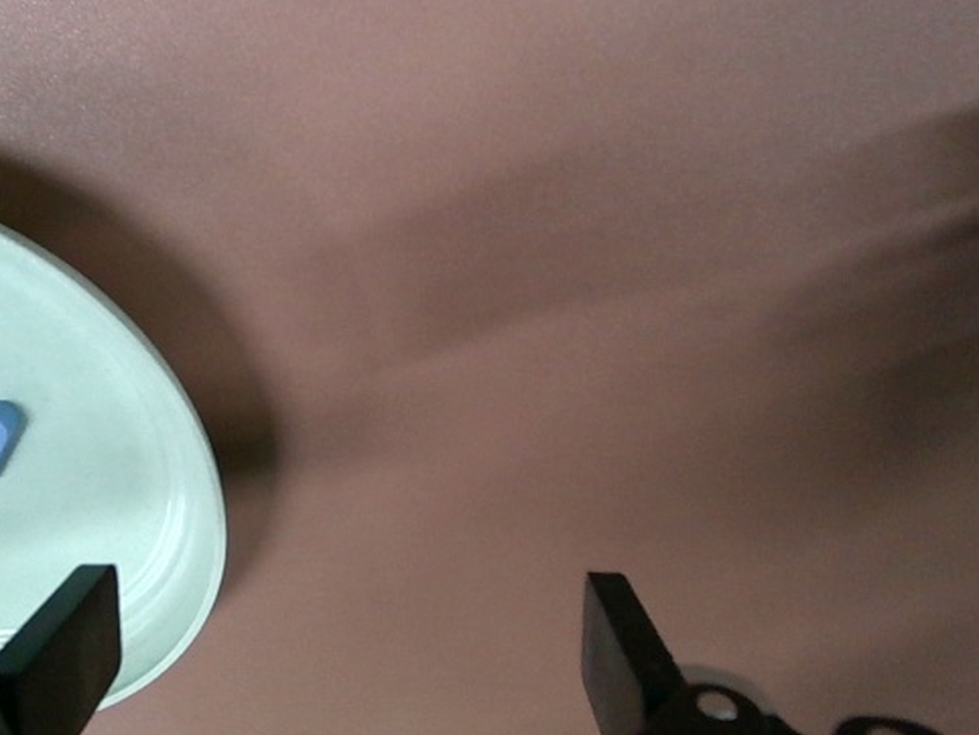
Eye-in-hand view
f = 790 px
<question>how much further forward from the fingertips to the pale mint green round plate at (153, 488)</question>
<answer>3.4 inches</answer>
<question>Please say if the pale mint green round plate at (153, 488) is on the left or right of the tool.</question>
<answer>Left</answer>
